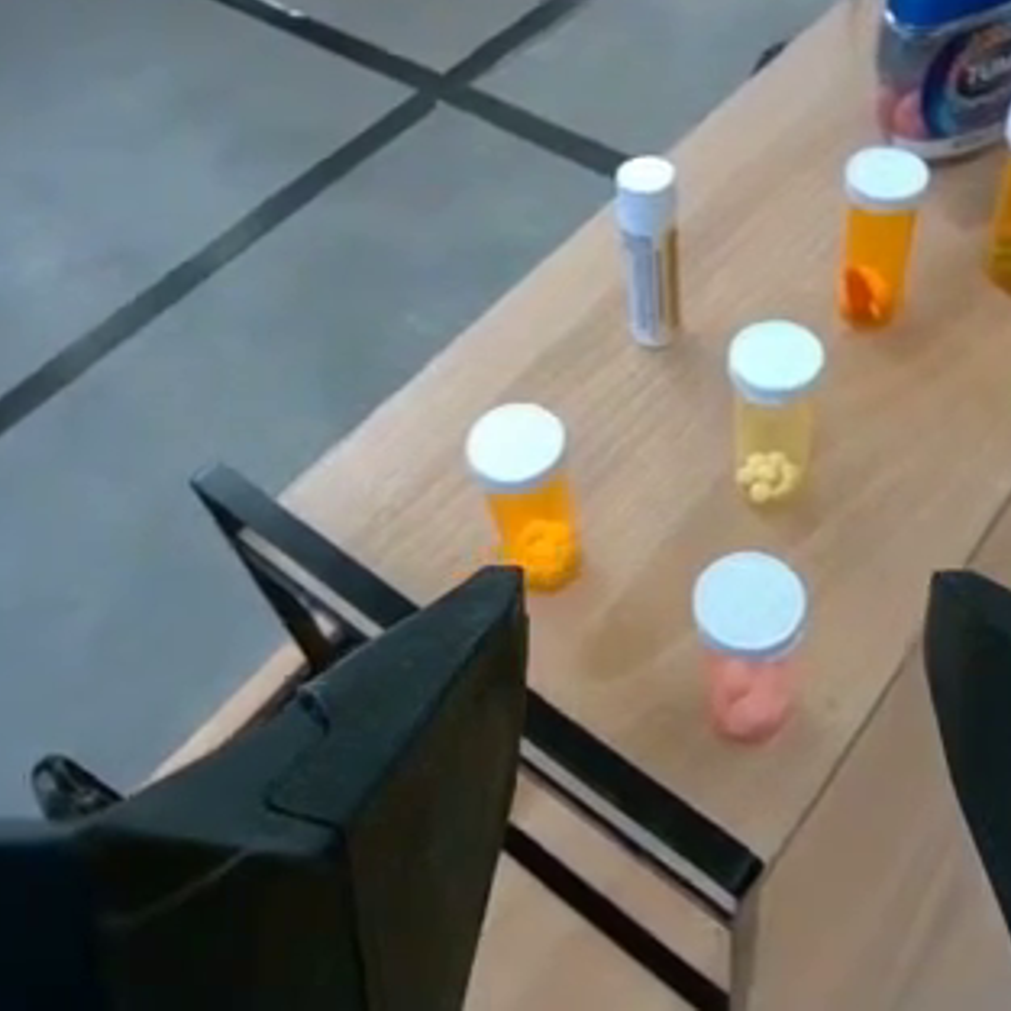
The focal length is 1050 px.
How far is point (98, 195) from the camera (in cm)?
207.0
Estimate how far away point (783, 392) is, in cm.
29.0
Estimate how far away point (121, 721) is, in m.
1.370
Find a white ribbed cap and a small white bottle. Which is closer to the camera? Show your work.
White ribbed cap: pixel (521, 431), depth ≈ 28.5 cm
Small white bottle: pixel (650, 237), depth ≈ 34.0 cm
Compare the depths: 28.5 < 34.0
Closer: white ribbed cap
